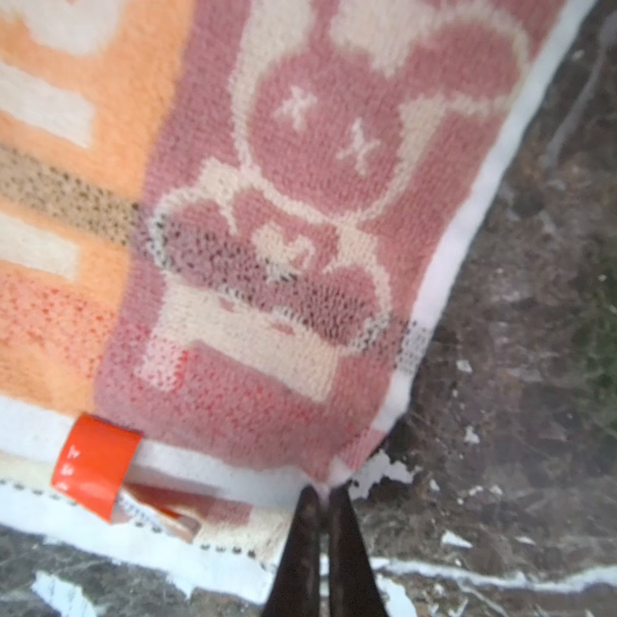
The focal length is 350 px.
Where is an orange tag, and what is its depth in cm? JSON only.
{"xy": [99, 448], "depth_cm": 8.9}
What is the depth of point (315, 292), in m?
0.084
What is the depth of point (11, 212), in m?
0.076
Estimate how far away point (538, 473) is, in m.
0.103
